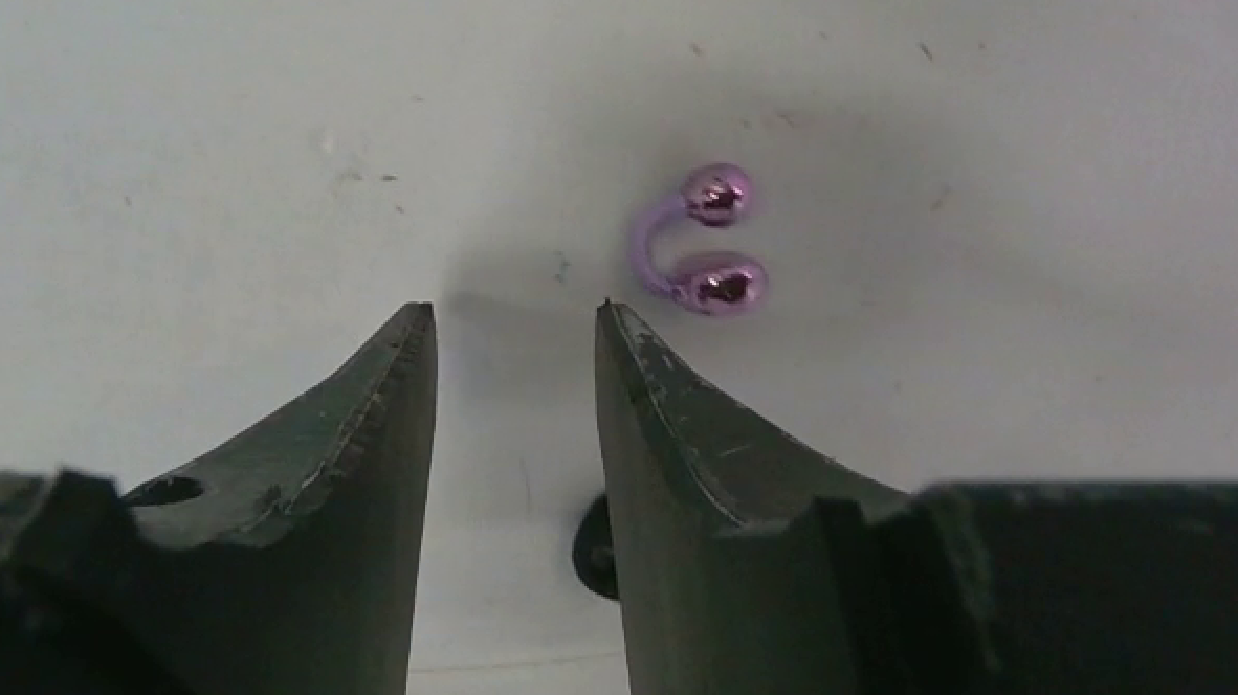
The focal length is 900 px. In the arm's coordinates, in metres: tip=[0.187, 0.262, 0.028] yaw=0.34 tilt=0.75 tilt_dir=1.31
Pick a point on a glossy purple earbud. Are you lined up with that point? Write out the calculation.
Glossy purple earbud: at (715, 283)
Going straight down, the gripper lands at: (473, 293)
Offset right in the image ≈ 0.046 m
Offset up in the image ≈ -0.002 m
Image right, in the arm's axes = (cos(yaw), sin(yaw)) = (cos(0.34), sin(0.34)) = (0.943, 0.333)
Image up, in the arm's axes = (-sin(yaw), cos(yaw)) = (-0.333, 0.943)
Move = offset right · image right + offset up · image up = 0.046 · (0.943, 0.333) + (-0.002) · (-0.333, 0.943) = (0.044, 0.013) m
Target = tip + move = (0.187, 0.262) + (0.044, 0.013) = (0.231, 0.275) m
Distance to move = √(0.044² + 0.013²) = 0.046 m
Lined up (within 0.02 m)? 0.046 ≥ 0.02, so no
